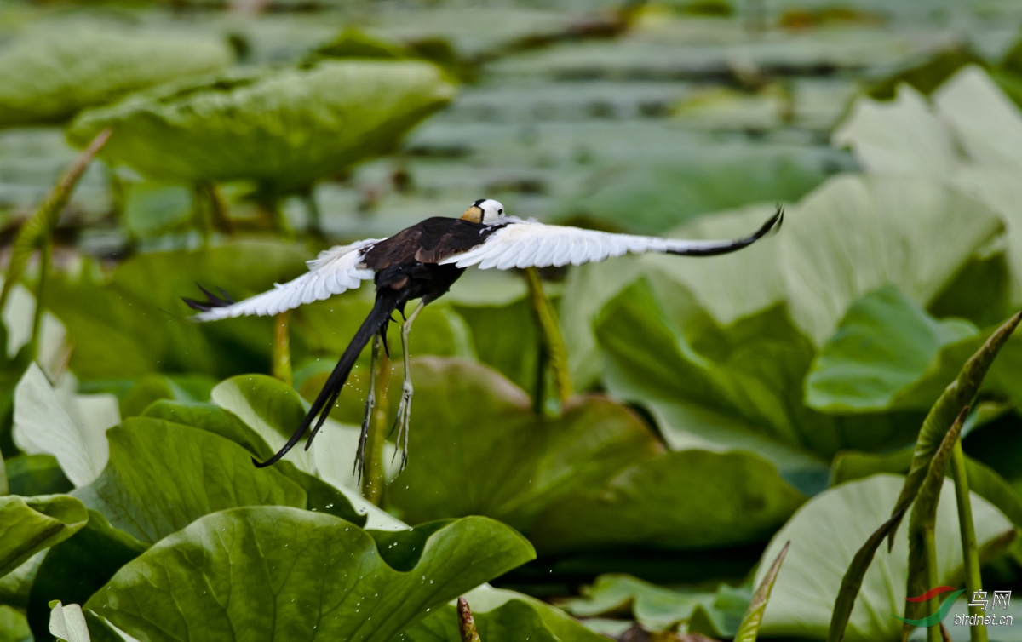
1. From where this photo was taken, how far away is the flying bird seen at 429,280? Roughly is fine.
around 141 centimeters
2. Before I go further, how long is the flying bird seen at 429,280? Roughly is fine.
around 52 centimeters
